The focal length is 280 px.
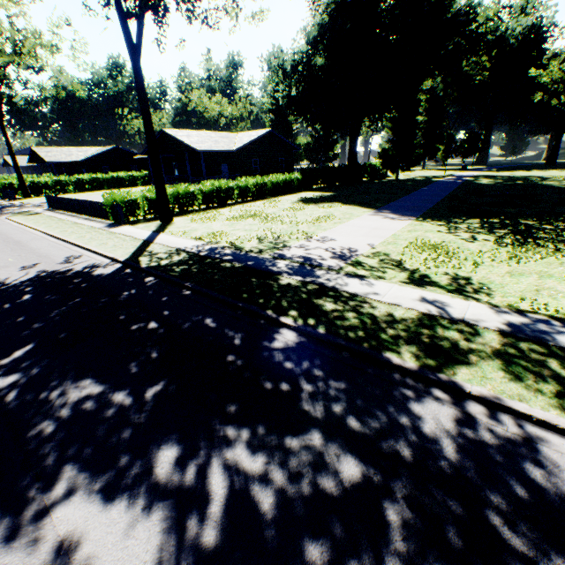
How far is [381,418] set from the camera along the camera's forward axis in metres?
3.98

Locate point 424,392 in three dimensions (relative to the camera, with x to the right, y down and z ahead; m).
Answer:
(2.21, 1.71, 4.40)

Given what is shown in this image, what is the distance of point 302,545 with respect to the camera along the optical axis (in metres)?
2.71

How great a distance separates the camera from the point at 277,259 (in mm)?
10133

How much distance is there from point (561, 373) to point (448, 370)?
1687 millimetres

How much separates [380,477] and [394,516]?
15.6 inches

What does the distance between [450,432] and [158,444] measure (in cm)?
388

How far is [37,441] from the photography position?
12.6ft

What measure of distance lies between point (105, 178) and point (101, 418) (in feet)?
170

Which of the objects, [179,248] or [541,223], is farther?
[541,223]

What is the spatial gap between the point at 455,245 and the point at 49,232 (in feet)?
67.8

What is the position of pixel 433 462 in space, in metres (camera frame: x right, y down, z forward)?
(1.81, 2.16, 3.39)

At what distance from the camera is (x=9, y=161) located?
6781 centimetres

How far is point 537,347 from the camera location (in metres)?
5.11

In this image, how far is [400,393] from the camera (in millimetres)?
4398

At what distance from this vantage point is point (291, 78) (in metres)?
30.6

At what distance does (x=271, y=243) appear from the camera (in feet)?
41.2

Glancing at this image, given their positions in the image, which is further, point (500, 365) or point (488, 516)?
point (500, 365)

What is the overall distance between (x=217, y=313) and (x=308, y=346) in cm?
255

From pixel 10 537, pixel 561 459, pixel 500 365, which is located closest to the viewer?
pixel 10 537

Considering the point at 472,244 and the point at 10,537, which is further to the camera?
the point at 472,244

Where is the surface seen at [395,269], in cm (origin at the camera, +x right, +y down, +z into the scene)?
(365, -41, 909)

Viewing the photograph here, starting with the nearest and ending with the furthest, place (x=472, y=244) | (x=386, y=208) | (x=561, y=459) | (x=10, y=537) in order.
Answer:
(x=10, y=537)
(x=561, y=459)
(x=472, y=244)
(x=386, y=208)
